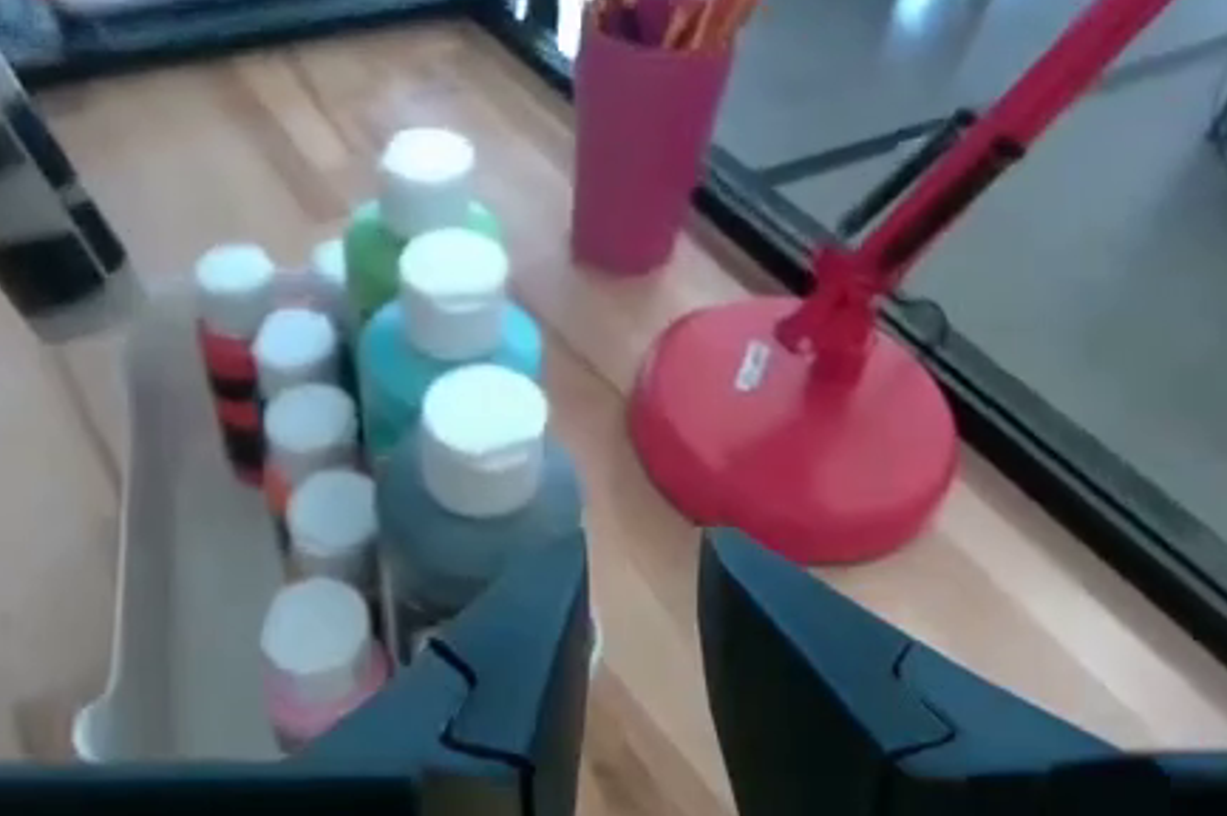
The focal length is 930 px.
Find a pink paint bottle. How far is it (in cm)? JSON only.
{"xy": [318, 650], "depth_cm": 22.5}
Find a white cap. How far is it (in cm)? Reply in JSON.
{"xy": [483, 426], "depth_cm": 19.5}
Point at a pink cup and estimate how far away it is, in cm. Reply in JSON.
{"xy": [647, 86], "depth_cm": 42.5}
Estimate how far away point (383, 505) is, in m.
0.213
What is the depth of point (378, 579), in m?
0.254
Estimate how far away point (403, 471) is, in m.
0.213
